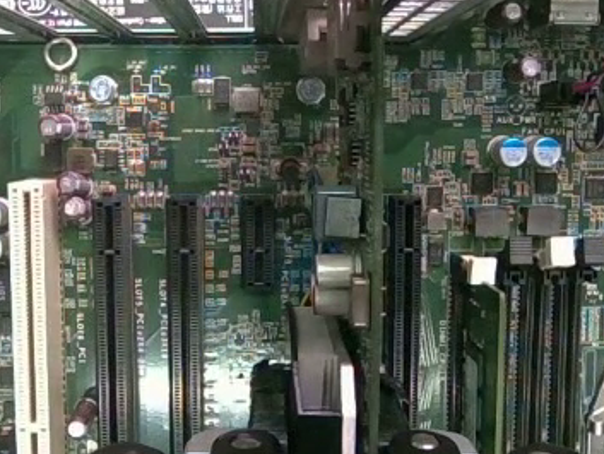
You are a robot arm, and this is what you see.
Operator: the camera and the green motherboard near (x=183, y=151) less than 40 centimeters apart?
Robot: Yes.
